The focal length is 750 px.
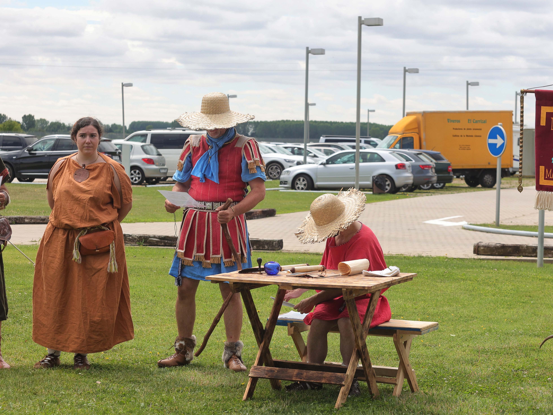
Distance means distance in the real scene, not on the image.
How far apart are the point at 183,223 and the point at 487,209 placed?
1618 centimetres

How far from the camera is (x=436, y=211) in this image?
19.6 meters

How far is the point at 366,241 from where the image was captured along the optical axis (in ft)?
15.9

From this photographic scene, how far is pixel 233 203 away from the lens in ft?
17.6

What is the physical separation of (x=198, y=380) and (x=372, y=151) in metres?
21.7

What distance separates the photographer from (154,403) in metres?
4.50

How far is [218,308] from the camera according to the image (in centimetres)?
763

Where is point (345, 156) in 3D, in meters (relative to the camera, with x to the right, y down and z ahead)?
(2.38, -1.76, 25.96)

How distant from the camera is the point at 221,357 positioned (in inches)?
227

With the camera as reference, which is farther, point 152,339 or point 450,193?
point 450,193

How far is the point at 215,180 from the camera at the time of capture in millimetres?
5322

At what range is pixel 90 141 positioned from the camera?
515 cm

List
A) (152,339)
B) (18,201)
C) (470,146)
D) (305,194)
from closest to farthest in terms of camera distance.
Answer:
(152,339), (18,201), (305,194), (470,146)

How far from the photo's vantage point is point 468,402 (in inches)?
177

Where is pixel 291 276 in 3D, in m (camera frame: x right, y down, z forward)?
(0.09, 0.43, 4.62)

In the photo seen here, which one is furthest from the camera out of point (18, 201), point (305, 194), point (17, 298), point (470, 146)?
point (470, 146)

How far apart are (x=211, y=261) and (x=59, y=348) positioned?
1.18 meters

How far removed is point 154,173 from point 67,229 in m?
21.6

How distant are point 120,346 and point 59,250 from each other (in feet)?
4.23

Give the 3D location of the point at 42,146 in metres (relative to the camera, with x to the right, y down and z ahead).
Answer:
(-8.19, -2.13, 26.28)

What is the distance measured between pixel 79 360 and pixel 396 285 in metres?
4.89

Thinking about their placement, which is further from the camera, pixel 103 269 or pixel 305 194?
pixel 305 194

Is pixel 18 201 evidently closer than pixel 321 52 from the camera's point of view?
Yes
